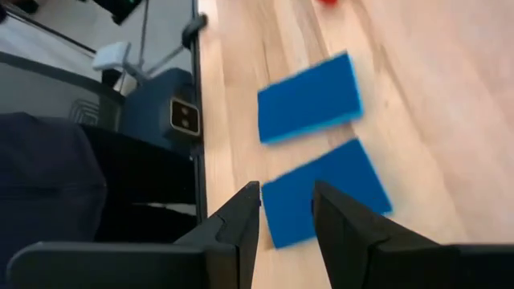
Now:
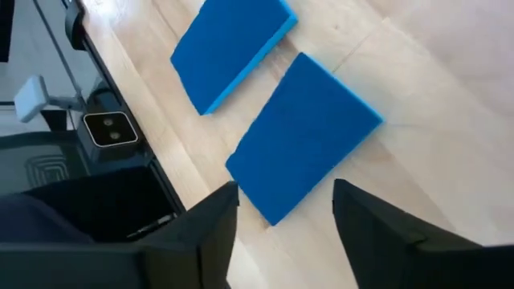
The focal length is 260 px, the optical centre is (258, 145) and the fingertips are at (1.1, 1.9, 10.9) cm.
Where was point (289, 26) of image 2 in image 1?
[356, 116]
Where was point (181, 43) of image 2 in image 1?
[272, 87]
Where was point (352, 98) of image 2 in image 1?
[378, 184]
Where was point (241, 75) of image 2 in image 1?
[305, 130]
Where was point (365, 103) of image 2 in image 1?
[385, 192]
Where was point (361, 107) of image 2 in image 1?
[381, 193]
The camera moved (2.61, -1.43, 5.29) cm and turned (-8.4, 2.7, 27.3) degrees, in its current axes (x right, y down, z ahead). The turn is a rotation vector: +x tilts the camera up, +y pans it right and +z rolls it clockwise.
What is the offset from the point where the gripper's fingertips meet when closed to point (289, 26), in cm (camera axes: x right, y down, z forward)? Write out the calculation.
Same point in image 1: (356, 116)
Lens distortion: small
Without the rotation = (356, 116) rotated by (8.4, -2.7, -27.3) degrees = (313, 38)
Disparity in x = 313 - 289 = 24 px
Pixels from centre = 313 - 258 = 55 px
Depth = (focal length * move right - pixels from centre * move ahead) / disparity = (260 * 2.61 - 55 * 5.29) / 24 = (678.6 - 290.95) / 24 = 387.65 / 24 = 16.2 cm
Right of the camera = (x - centre x) * depth / focal length = (289 - 258) * 16.2 / 260 = 1.9 cm
Down from the camera = (y - centre y) * depth / focal length = (26 - 145) * 16.2 / 260 = -7.4 cm
From the fingertips = (right, down, depth) - fingertips = (1.9, -7.4, 16.2) - (1.1, 1.9, 10.9) = (0.8, -9.3, 5.3) cm
Between the fingers? no
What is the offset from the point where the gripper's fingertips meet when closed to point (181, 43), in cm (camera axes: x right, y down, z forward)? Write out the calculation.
Same point in image 1: (272, 87)
Lens distortion: small
Without the rotation = (272, 87) rotated by (8.4, -2.7, -27.3) degrees = (222, 50)
Disparity in x = 222 - 181 = 41 px
Pixels from centre = 222 - 258 = -36 px
Depth = (focal length * move right - pixels from centre * move ahead) / disparity = (260 * 2.61 - (-36) * 5.29) / 41 = (678.6 - (-190.44)) / 41 = 869.04 / 41 = 21.2 cm
Right of the camera = (x - centre x) * depth / focal length = (181 - 258) * 21.2 / 260 = -6.3 cm
Down from the camera = (y - centre y) * depth / focal length = (43 - 145) * 21.2 / 260 = -8.3 cm
From the fingertips = (right, down, depth) - fingertips = (-6.3, -8.3, 21.2) - (1.1, 1.9, 10.9) = (-7.4, -10.2, 10.3) cm
Between the fingers? no
